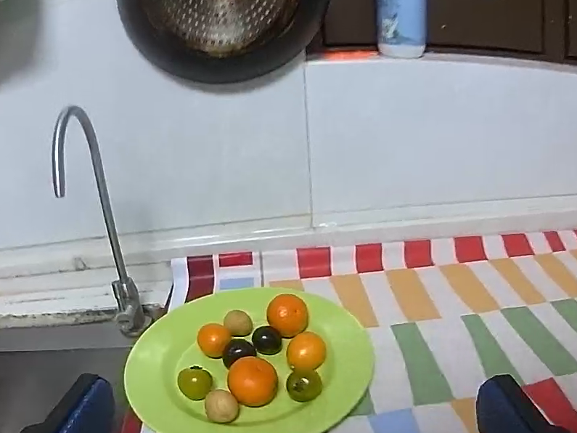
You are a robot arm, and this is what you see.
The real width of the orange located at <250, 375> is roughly 3.9 cm.
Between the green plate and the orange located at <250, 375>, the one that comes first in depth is the orange.
